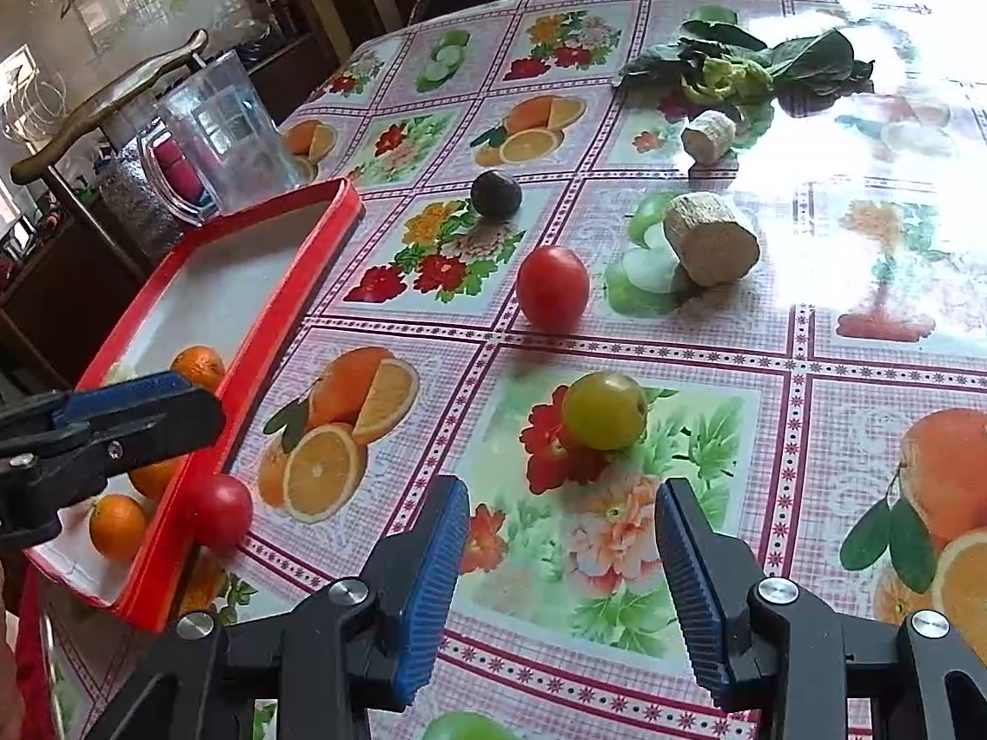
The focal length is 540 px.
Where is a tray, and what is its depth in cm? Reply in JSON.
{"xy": [238, 281], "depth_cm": 34.1}
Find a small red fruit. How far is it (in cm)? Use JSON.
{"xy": [552, 281], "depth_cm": 20.4}
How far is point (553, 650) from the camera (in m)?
0.137
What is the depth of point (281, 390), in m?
0.248
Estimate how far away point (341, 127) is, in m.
0.450
